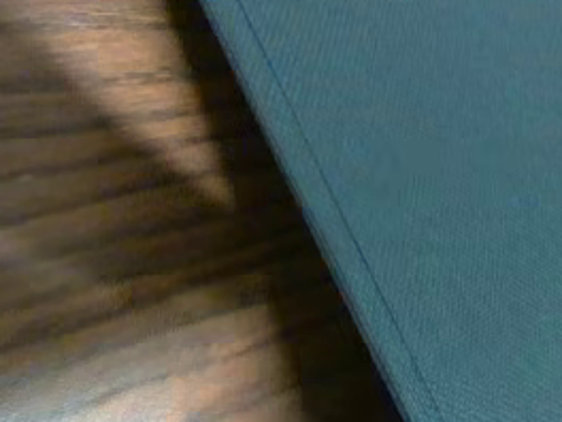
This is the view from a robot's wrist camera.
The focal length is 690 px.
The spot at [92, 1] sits 108 mm from the camera.
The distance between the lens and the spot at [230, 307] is 127 mm.
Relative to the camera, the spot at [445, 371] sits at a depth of 98 mm.
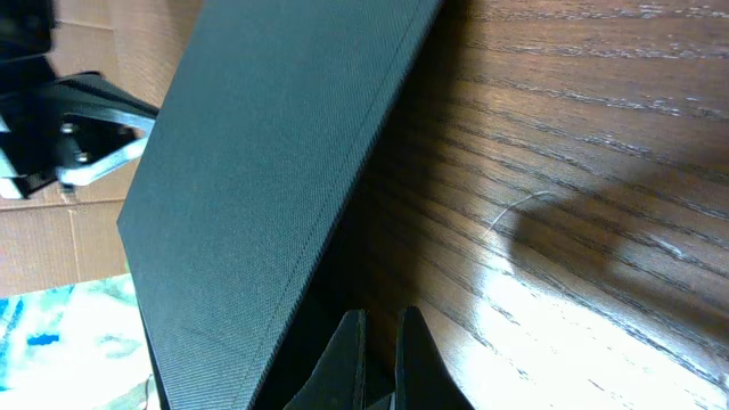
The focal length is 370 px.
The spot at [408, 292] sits 143 mm from the camera.
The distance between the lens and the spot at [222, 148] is 157 mm.
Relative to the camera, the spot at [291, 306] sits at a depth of 101 mm.
